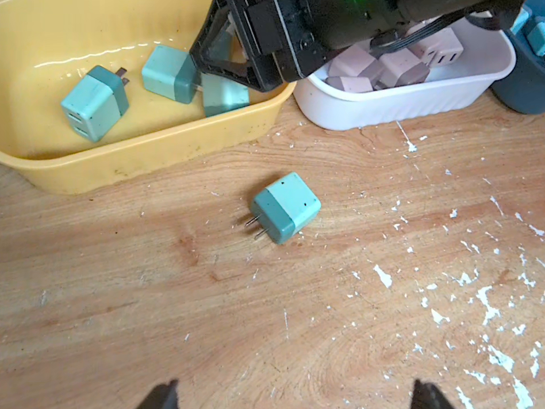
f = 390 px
Based on the photo, is the light blue plug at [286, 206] too wide to grip with fingers that open to 10 centimeters? Yes or no? -> no
Should the yellow bin at [33, 41] go left or right if it is to be horizontally centred in this photo? -> right
Using the light blue plug as the anchor, say whether the yellow bin at [33, 41] is right or left of it in the image. -> left
In the camera image, is the yellow bin at [33, 41] up or down from the light blue plug? -> up
